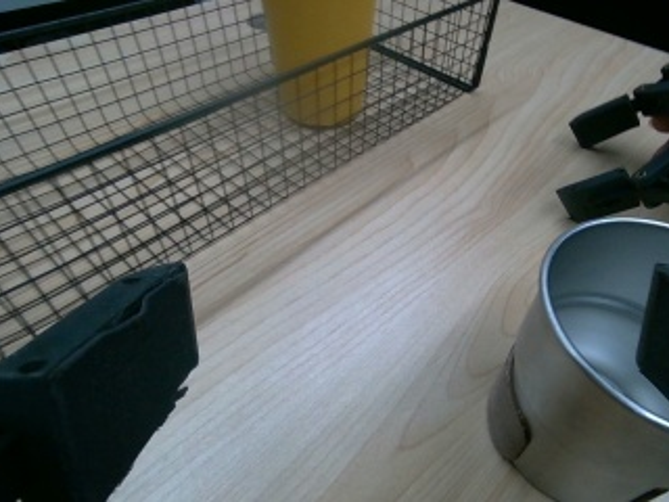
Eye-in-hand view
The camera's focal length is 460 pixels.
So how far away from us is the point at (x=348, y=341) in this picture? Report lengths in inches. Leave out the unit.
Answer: 8.4
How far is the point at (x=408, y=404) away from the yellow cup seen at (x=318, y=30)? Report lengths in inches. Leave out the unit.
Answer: 8.6
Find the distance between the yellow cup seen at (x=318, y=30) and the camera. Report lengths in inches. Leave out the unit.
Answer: 10.7
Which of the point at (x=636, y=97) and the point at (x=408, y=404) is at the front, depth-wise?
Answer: point at (x=408, y=404)
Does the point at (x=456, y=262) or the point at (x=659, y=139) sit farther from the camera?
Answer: point at (x=659, y=139)
